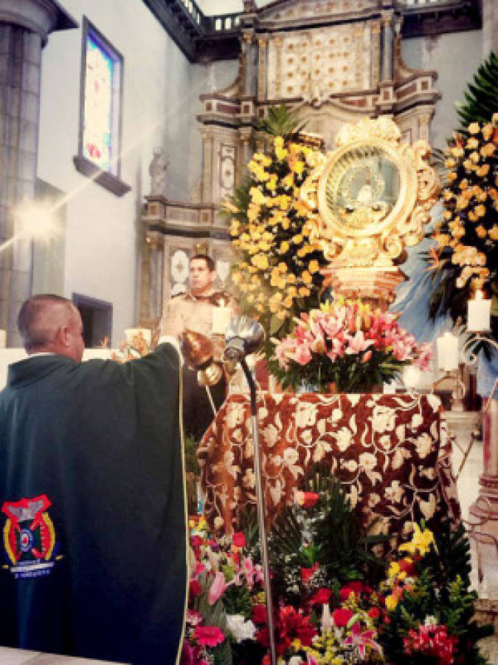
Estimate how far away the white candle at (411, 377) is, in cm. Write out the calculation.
Edge pixels: (412, 365), (412, 389)
Physical span across the line of sight ≈ 10.5 cm
Span in pixels = 389 - 365 = 24 px
Focal length ≈ 680 px
Distance from the camera = focal length * physical span / span in pixels = 680 * 10.5 / 24 = 297.5 cm
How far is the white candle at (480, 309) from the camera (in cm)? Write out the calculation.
Edge pixels: (479, 290), (477, 333)
Physical span across the line of sight ≈ 18.7 cm
Span in pixels = sqrt((479 - 477)^2 + (333 - 290)^2) = 43 px
Distance from the camera = focal length * physical span / span in pixels = 680 * 18.7 / 43 = 295.7 cm
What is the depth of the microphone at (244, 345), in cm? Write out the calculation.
Edge pixels: (234, 316), (234, 368)
Physical span across the line of sight ≈ 14.6 cm
Span in pixels = 368 - 316 = 52 px
Distance from the camera = focal length * physical span / span in pixels = 680 * 14.6 / 52 = 190.9 cm
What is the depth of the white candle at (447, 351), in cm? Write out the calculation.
Edge pixels: (446, 331), (449, 372)
Physical span across the line of sight ≈ 17.9 cm
Span in pixels = sqrt((449 - 446)^2 + (372 - 331)^2) = 41 px
Distance from the camera = focal length * physical span / span in pixels = 680 * 17.9 / 41 = 296.9 cm
